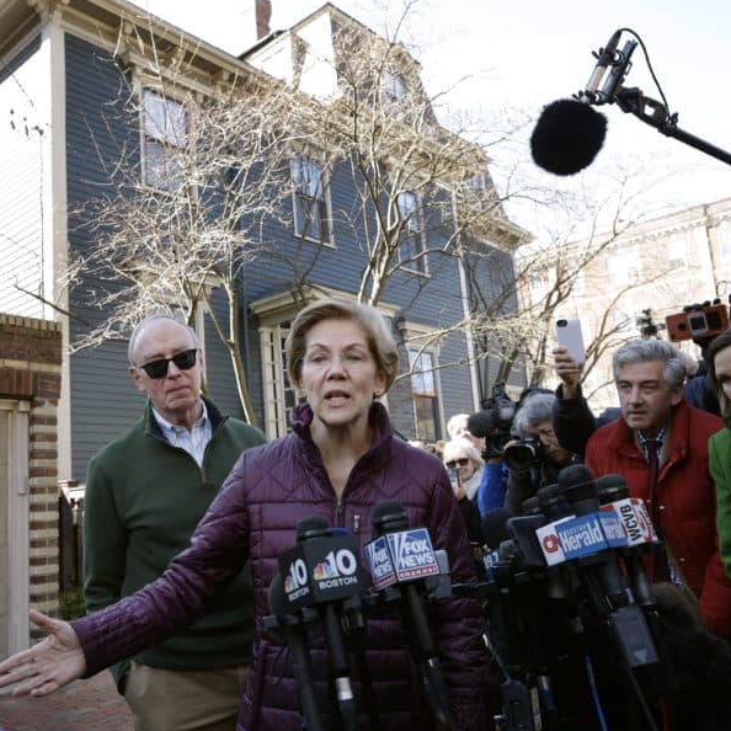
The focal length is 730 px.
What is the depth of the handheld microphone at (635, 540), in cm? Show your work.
Edges: (605, 476), (651, 599)
True size across the view ≈ 27.3 cm
Size in the image = √((651 - 605)² + (599 - 476)²) = 131 px
Depth = focal length · true size / size in the image = 730 · 27.3 / 131 = 152.1 cm
